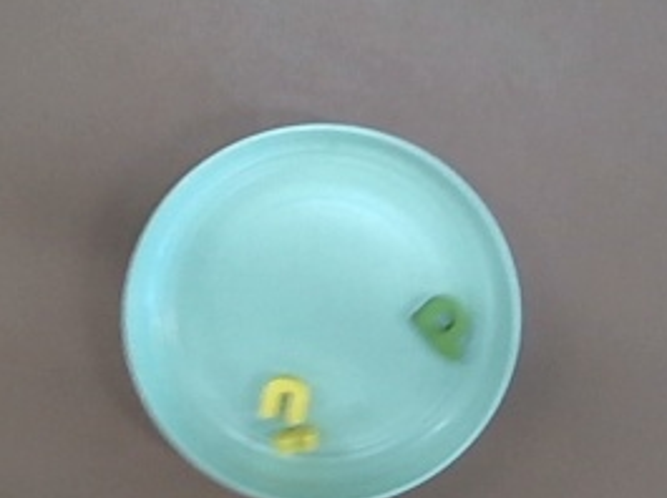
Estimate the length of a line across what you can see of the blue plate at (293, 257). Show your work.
Actual span ~ 19.8 cm
Edge pixels: (124, 316), (519, 316)
Apparent span = 519 - 124 = 395 px
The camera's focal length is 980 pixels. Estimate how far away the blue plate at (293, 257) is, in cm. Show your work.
Depth = focal length * actual span / apparent span = 980 * 19.8 / 395 = 49.1 cm
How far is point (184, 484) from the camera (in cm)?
53.0
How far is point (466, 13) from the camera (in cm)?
48.3
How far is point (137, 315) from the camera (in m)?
0.493
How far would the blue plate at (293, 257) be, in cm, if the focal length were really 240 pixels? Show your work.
Depth = focal length * actual span / apparent span = 240 * 19.8 / 395 = 12.0 cm
